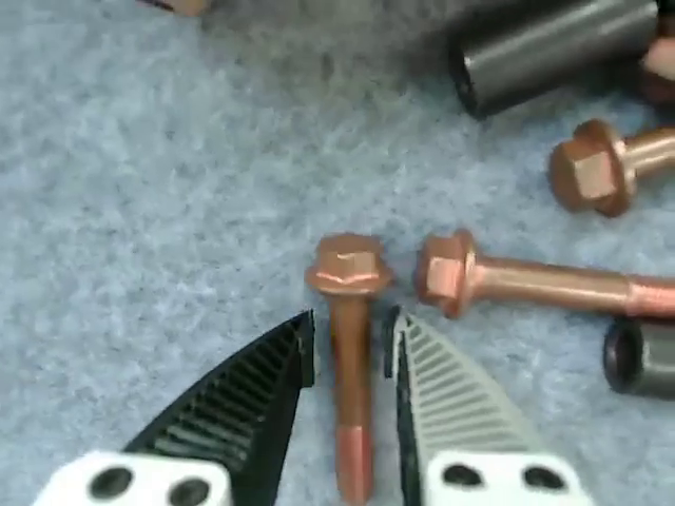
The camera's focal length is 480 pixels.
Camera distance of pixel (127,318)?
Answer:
12 cm.
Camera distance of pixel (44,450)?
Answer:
13 cm.
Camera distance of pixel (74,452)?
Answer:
13 cm.
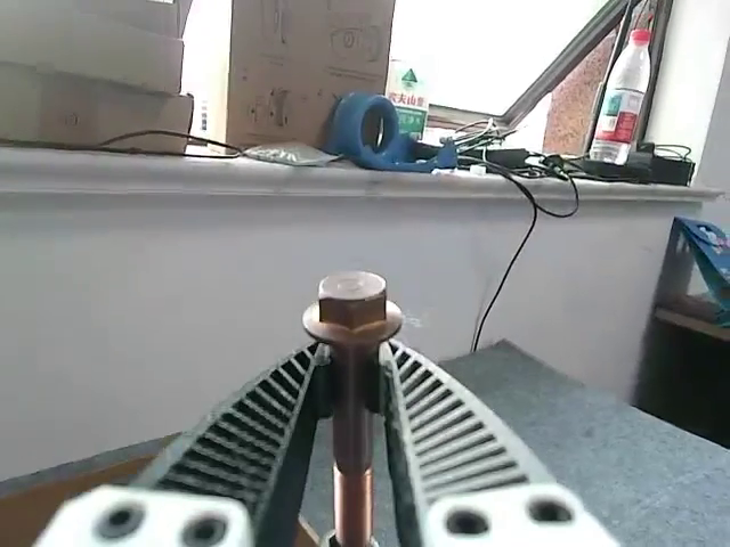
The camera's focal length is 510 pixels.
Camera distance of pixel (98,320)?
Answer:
44 cm.
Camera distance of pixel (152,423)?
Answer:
49 cm.
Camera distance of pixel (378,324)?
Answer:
13 cm.
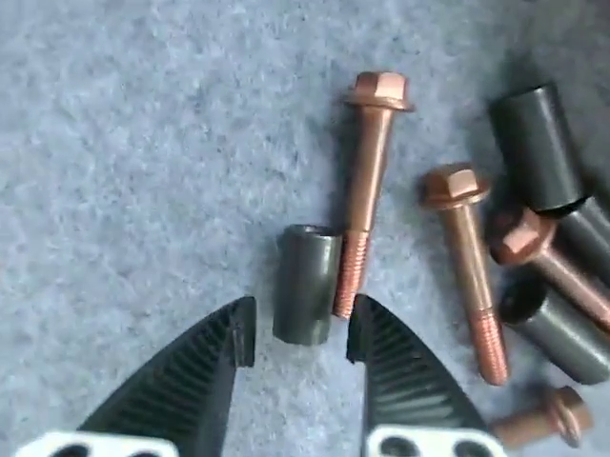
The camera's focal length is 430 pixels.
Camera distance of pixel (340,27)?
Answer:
13 cm.
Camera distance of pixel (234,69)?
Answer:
14 cm.
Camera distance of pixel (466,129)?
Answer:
14 cm.
